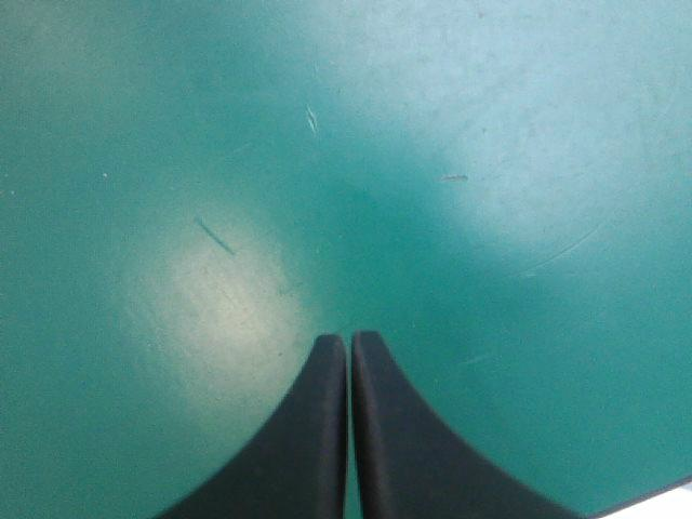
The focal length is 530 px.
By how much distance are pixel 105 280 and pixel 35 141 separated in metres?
0.057

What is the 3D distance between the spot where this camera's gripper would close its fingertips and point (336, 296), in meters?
0.068

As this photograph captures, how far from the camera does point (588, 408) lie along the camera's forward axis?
180mm

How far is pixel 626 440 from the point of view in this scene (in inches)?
7.06

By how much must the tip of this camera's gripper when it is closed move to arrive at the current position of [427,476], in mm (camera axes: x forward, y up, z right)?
(-54, 2, 9)

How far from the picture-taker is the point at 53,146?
0.196 meters

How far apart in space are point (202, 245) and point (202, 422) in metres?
0.067

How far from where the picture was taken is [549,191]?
0.172 m

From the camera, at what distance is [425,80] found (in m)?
0.174

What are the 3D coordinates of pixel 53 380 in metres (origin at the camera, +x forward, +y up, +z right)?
(0.210, -0.057, -0.112)

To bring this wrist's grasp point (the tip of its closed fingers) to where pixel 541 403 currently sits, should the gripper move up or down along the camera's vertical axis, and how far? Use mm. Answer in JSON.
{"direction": "down", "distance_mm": 26}

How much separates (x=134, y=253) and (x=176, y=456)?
0.080m

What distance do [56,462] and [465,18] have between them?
225 millimetres

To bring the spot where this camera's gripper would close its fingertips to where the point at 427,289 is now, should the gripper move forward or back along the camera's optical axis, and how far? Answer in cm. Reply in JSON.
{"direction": "forward", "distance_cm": 6.3}

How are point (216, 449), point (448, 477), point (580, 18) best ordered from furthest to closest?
1. point (216, 449)
2. point (580, 18)
3. point (448, 477)

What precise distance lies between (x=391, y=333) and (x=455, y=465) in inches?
4.66

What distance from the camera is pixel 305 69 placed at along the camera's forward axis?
17.8cm

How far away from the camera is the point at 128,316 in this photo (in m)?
0.201

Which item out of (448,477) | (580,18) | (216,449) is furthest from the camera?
(216,449)

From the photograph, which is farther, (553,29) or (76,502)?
(76,502)

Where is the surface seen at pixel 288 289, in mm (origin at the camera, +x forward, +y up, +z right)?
(190, -20, -19)

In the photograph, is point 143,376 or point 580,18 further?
point 143,376

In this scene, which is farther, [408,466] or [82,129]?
[82,129]

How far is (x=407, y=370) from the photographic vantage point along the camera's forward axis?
7.37 inches

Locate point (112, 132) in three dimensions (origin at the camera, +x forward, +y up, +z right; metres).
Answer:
(0.192, 0.036, -0.081)

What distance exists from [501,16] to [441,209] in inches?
2.46

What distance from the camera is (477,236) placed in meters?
0.178
